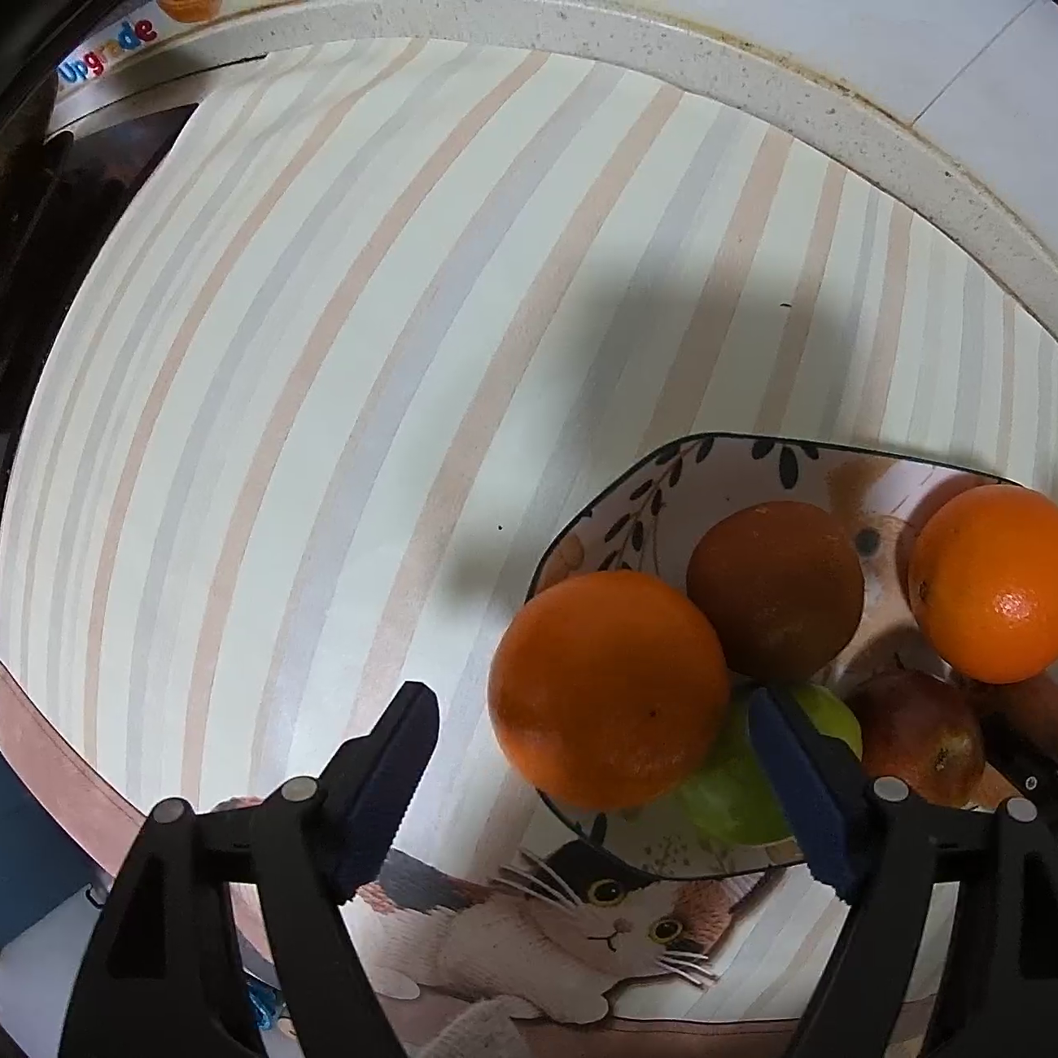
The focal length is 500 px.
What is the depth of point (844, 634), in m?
0.129
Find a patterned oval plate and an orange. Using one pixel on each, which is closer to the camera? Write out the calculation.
Patterned oval plate: at (649, 523), depth: about 16.4 cm
Orange: at (608, 677), depth: about 10.6 cm
Comparison: 10.6 < 16.4
Closer: orange
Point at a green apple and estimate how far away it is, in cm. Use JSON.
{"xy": [730, 802], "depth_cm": 12.7}
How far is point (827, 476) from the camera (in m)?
0.165
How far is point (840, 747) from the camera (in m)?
0.085
